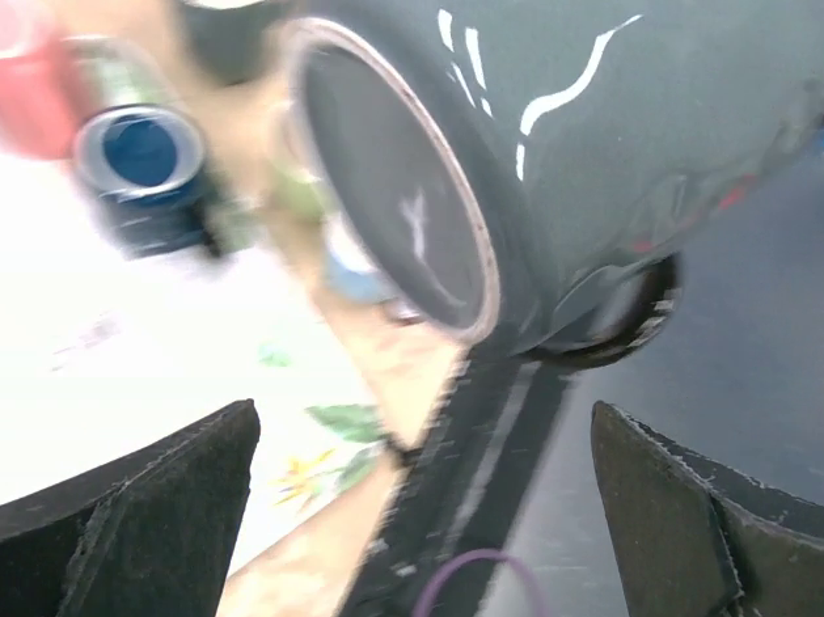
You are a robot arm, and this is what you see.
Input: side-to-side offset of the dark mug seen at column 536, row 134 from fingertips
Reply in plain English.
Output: 2.1 cm right, approximately.
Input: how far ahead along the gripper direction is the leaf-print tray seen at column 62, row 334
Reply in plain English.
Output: Roughly 19.6 cm.
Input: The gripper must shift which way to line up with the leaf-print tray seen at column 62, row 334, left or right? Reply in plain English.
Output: My answer: left.
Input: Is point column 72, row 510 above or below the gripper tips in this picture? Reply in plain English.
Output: Point column 72, row 510 appears below the gripper tips in the picture.
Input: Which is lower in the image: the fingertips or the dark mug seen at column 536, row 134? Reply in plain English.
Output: The fingertips are lower in the image.
